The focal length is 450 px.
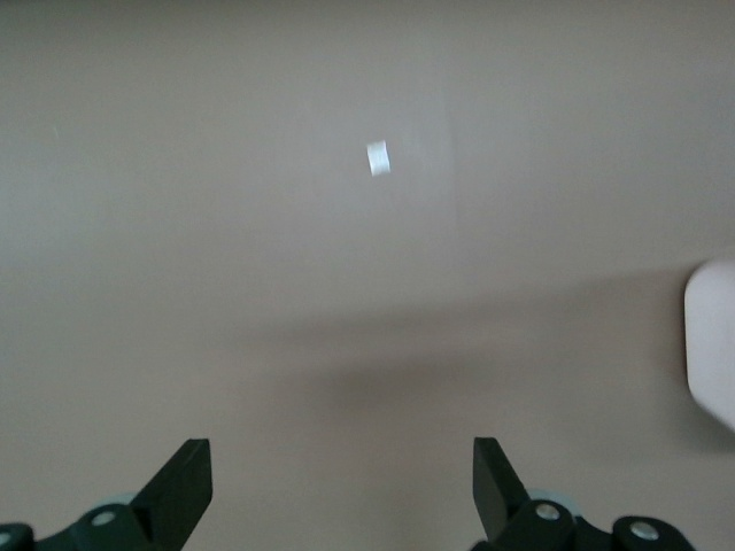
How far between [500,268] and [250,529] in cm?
51.0

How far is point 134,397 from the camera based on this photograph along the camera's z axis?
613 mm

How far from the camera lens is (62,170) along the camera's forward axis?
56.5 cm

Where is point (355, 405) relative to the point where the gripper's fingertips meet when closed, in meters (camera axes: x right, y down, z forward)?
(-0.011, 0.107, 0.435)

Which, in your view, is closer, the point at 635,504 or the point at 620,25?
the point at 620,25

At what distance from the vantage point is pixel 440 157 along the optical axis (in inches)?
21.35

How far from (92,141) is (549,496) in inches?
30.00

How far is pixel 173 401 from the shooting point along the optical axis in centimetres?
61.1

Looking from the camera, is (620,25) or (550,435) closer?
(620,25)

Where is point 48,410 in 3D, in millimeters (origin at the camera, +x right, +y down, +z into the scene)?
(-455, 184, 623)

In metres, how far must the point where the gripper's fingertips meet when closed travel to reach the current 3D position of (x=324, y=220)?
0.423

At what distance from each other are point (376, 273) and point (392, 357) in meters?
0.113

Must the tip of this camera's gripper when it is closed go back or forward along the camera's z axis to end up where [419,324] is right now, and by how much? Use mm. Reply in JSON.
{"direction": "forward", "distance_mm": 413}

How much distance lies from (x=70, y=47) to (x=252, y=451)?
1.856 ft

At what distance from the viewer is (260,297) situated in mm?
582

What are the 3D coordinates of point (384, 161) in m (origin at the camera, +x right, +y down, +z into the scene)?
(0.016, -0.146, 0.546)

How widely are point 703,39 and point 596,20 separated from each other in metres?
0.123

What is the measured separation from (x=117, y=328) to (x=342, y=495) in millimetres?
385

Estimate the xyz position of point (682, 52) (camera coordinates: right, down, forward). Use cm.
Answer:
(35.9, -26.3, 50.9)

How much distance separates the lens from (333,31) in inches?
20.60

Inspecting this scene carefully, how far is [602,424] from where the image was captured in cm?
58.7

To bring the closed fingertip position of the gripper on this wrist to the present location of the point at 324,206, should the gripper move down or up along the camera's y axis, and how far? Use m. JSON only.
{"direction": "up", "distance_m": 0.156}

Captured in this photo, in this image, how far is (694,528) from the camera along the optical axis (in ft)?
1.987

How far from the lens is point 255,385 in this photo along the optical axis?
1.971 feet
